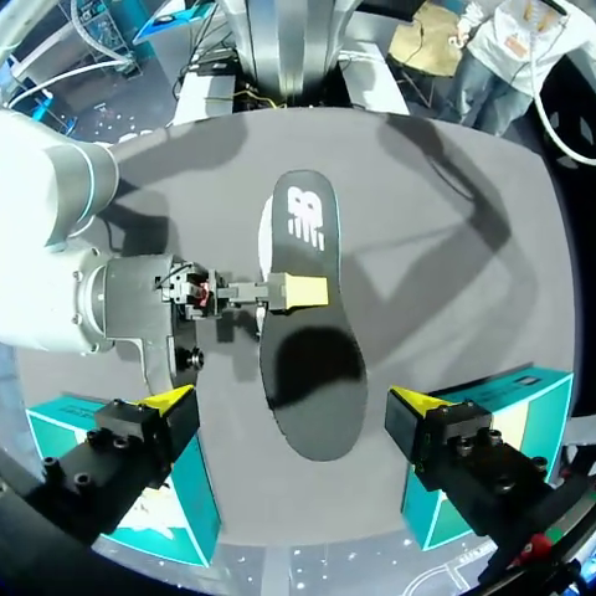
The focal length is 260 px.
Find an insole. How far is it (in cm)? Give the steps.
Location: (312, 337)
Edge pixels: (262, 324), (344, 310)
Apparent span = sqrt((344 - 262)**2 + (324 - 310)**2) = 83 px
Actual span ~ 6.8 cm
Depth = focal length * actual span / apparent span = 260 * 6.8 / 83 = 21.3 cm
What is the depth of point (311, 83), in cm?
66.2
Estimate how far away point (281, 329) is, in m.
0.21
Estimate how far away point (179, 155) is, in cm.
44.6
